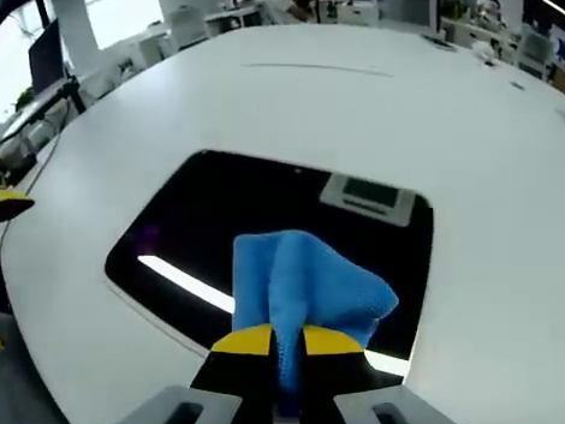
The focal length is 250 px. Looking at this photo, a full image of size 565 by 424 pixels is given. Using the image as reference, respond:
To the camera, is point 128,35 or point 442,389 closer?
point 442,389

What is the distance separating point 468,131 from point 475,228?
161 mm

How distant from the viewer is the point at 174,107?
0.365 m

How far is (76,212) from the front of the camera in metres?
0.229

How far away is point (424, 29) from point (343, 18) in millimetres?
1223

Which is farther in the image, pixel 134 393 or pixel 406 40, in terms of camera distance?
pixel 406 40

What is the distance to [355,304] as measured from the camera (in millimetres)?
107

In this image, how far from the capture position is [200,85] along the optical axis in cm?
41.7

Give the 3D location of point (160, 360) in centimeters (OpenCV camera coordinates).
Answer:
(-7.5, 9.2, 12.4)

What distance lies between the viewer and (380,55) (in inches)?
17.78

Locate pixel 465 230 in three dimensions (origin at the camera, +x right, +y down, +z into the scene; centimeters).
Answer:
(14.1, 1.3, 15.8)

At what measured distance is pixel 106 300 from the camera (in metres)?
0.153

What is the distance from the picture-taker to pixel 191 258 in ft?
0.543

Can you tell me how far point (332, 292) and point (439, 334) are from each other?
7.7 cm

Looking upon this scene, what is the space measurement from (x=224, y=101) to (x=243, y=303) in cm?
31.1

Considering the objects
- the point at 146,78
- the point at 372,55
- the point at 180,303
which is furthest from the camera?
the point at 146,78

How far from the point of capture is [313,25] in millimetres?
799

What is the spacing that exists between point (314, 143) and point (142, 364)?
0.780ft

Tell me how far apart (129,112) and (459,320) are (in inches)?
22.35

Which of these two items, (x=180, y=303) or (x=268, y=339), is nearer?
(x=268, y=339)

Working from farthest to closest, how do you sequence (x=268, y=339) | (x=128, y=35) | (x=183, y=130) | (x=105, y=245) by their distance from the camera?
(x=128, y=35), (x=183, y=130), (x=105, y=245), (x=268, y=339)

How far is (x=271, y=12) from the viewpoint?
5.164 feet

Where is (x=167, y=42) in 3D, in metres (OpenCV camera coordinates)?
(-1.869, -2.809, 3.189)
